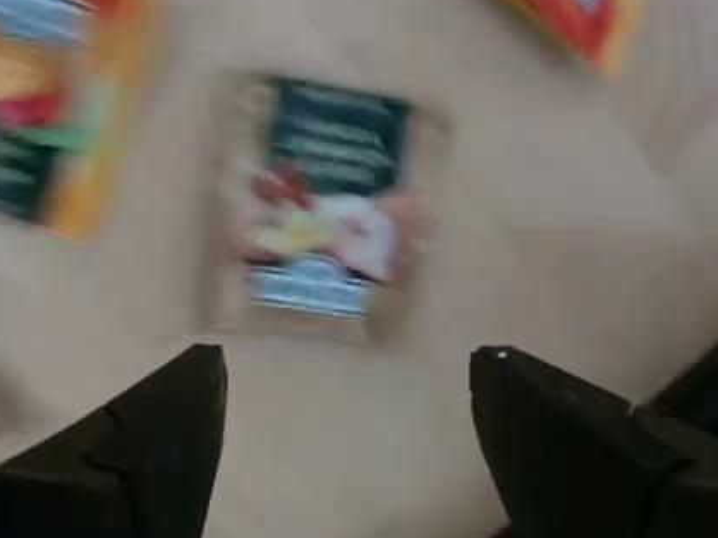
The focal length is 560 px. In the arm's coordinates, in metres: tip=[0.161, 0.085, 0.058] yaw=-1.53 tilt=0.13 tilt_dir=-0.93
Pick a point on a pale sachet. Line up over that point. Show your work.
Pale sachet: at (327, 208)
Spot straight below the gripper: (307, 257)
Offset right in the image ~ 0.006 m
Offset up in the image ~ 0.016 m
Image right, in the arm's axes = (cos(yaw), sin(yaw)) = (cos(-1.53), sin(-1.53)) = (0.041, -0.999)
Image up, in the arm's axes = (-sin(yaw), cos(yaw)) = (0.999, 0.041)
Move = offset right * image right + offset up * image up = 0.006 * (0.041, -0.999) + 0.016 * (0.999, 0.041) = (0.016, -0.005) m
New position = tip + move = (0.161, 0.085) + (0.016, -0.005) = (0.177, 0.080) m
Distance to move = sqrt(0.016**2 + (-0.005)**2) = 0.017 m
Lined up already (within 0.02 m)? 0.017 < 0.02, so yes
